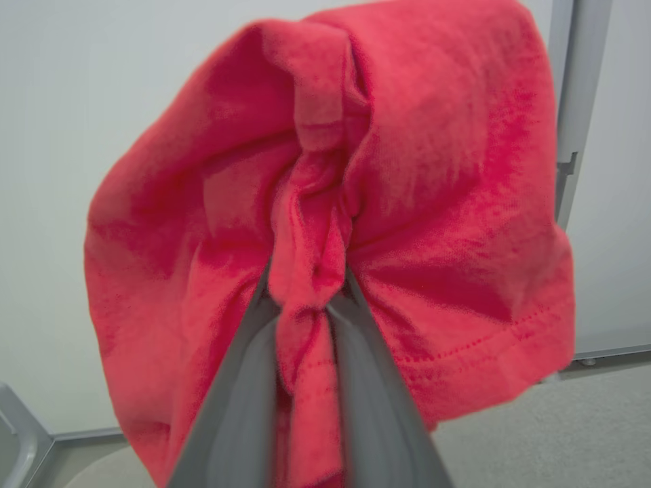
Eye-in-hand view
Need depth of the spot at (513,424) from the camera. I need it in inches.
Approximately 11.8 in.
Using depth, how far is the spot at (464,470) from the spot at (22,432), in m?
Approximately 0.842 m.
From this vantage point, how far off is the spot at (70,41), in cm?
Approximately 36.6 cm.
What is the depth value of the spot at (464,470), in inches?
Approximately 10.6 in.
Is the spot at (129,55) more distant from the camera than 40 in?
Nope.
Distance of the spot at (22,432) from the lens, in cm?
Approximately 63.5 cm.
